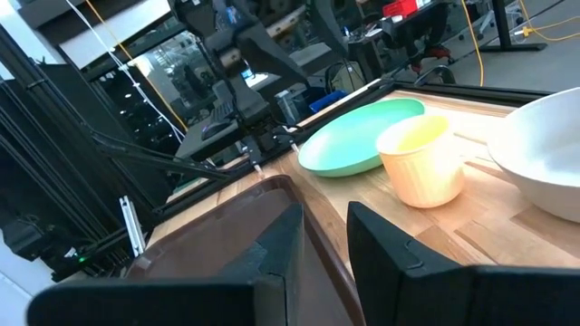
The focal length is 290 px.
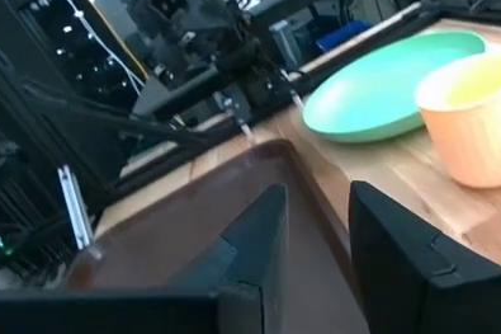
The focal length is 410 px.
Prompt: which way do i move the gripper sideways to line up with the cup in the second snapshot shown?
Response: right

